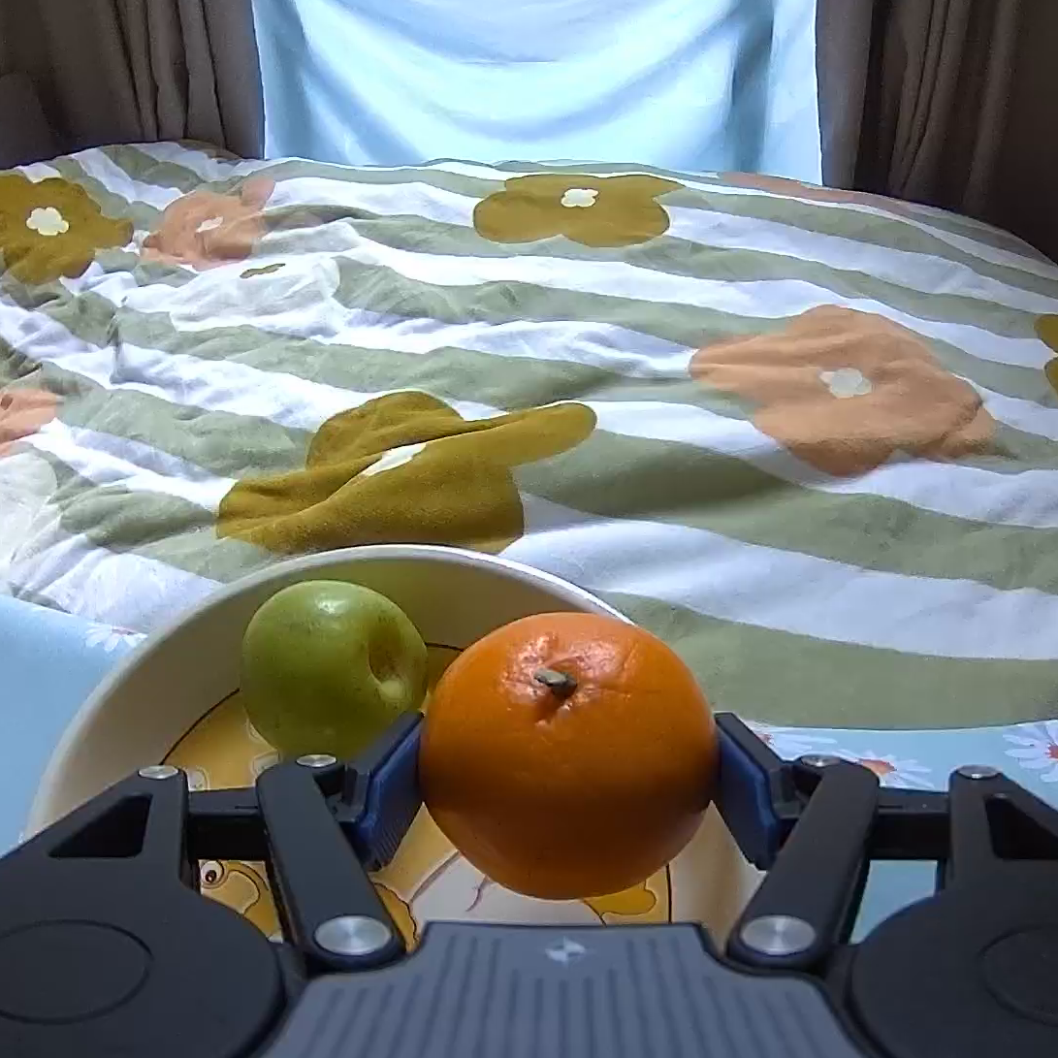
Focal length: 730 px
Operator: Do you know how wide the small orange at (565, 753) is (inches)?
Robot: To grasp the small orange at (565, 753), the gripper must open about 2.0 in.
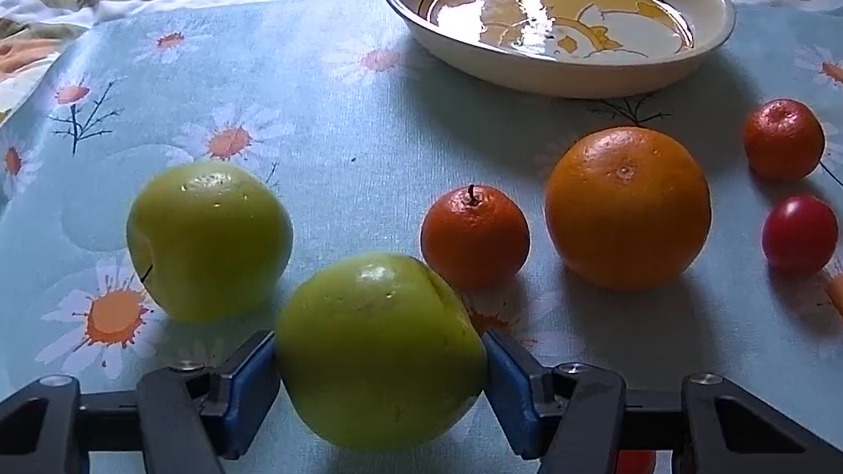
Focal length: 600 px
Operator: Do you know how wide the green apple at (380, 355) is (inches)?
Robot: To grasp the green apple at (380, 355), the gripper must open about 1.8 in.
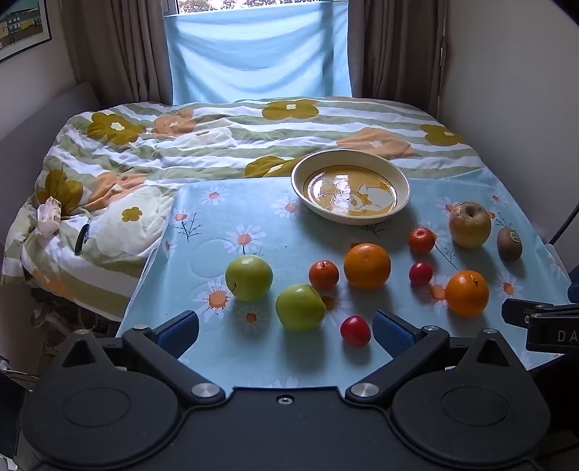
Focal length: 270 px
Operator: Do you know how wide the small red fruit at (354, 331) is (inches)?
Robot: To grasp the small red fruit at (354, 331), the gripper must open about 1.2 in.
